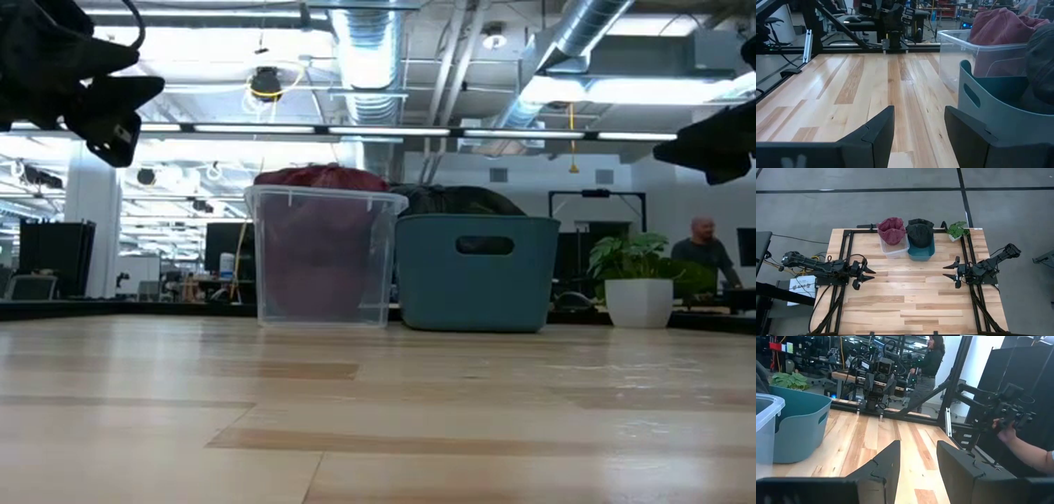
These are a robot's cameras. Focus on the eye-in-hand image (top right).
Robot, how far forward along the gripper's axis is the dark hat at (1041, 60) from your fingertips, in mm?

179mm

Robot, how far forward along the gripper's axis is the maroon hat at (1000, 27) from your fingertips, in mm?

289mm

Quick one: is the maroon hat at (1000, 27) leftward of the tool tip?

no

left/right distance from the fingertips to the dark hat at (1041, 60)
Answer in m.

right by 0.240m

